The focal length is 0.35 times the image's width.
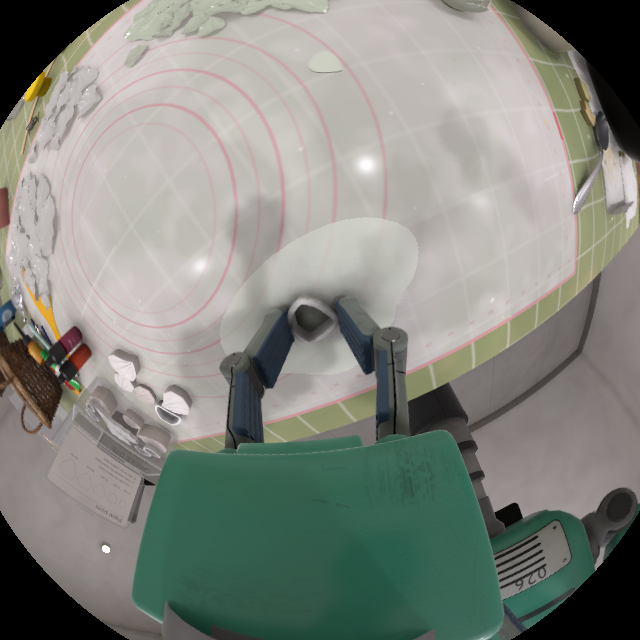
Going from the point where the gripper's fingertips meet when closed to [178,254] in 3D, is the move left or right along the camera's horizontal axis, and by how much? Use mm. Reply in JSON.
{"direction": "left", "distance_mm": 84}

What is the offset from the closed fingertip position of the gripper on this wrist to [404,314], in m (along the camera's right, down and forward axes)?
(0.060, -0.009, 0.015)

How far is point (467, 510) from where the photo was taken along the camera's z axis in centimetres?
2.2

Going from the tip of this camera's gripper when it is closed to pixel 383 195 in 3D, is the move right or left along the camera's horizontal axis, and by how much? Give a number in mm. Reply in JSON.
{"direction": "right", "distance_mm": 37}

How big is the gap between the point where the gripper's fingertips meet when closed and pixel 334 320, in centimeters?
1.3

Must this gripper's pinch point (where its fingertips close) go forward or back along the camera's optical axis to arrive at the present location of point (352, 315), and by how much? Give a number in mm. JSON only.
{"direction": "back", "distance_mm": 17}

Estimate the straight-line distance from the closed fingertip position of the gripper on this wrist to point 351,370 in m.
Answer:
0.059

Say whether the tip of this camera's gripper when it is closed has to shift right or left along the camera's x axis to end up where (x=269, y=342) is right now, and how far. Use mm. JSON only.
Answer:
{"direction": "left", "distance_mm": 21}

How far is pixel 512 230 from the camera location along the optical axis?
0.354 ft

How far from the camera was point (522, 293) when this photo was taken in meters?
0.134

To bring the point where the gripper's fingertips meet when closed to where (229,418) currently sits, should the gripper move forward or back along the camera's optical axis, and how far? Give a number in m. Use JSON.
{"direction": "back", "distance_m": 0.058}

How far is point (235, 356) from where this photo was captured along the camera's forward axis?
3.84 inches

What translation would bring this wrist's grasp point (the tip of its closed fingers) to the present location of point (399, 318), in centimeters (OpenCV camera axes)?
(5.7, -0.7, 1.7)

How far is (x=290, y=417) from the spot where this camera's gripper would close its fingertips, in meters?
0.116

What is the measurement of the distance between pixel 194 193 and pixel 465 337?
213mm

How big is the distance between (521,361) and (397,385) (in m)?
2.006

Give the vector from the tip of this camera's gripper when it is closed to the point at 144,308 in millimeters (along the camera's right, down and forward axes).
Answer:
(-130, -14, 8)

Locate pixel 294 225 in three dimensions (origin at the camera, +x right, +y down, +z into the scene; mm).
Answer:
(-14, -50, 112)

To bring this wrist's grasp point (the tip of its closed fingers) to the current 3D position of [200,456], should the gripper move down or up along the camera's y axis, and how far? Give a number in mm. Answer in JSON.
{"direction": "down", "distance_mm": 27}

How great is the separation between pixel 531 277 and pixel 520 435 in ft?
7.506
